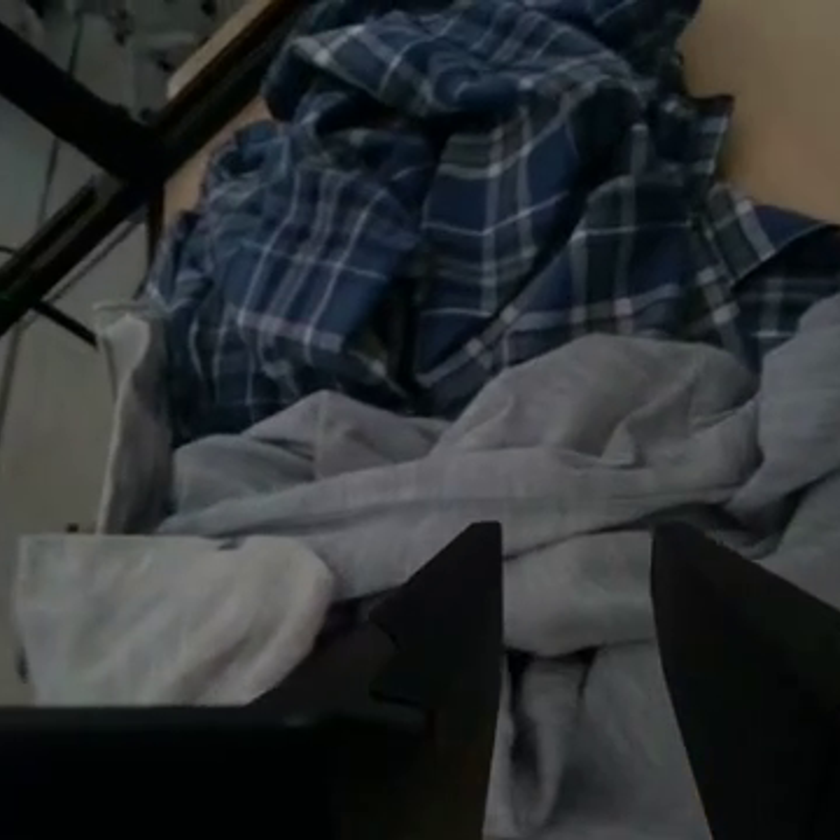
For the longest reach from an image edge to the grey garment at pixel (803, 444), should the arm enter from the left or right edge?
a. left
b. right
a
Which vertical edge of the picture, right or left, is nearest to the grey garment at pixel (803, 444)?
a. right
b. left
a
